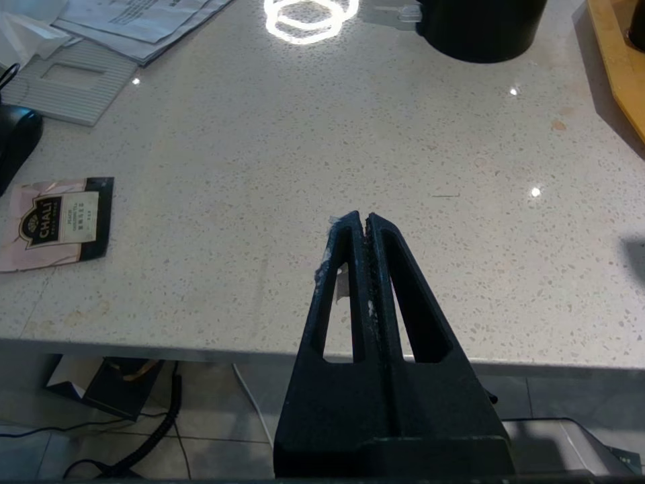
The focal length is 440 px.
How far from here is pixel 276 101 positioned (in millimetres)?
469

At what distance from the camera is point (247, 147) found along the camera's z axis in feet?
1.429

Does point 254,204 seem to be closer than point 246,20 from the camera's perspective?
Yes

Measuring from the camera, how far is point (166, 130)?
0.451 metres

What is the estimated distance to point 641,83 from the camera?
1.529 ft

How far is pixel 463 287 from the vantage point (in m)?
0.352

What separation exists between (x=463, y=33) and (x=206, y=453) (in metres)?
1.052

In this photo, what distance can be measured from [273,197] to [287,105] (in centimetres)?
12.4

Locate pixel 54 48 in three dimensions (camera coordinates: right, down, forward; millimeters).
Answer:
(-314, -227, 504)

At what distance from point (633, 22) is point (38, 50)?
68.0cm

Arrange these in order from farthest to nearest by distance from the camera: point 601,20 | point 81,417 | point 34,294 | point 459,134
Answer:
point 81,417 > point 601,20 > point 459,134 > point 34,294

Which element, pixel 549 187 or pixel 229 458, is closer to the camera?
pixel 549 187

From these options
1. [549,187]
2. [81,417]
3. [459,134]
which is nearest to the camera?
[549,187]

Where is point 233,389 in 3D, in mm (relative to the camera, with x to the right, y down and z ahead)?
(-238, 395, 1151)

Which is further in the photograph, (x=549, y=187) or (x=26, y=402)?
(x=26, y=402)

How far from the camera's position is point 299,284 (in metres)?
0.357

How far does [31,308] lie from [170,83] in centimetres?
27.7

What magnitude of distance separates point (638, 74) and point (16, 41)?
2.311ft

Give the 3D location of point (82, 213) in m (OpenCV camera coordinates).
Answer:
(-0.218, -0.026, 0.392)

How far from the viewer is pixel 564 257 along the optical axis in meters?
0.364

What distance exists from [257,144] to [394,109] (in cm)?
14.9

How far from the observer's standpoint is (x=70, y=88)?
48.0 centimetres

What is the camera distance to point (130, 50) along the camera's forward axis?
503 millimetres
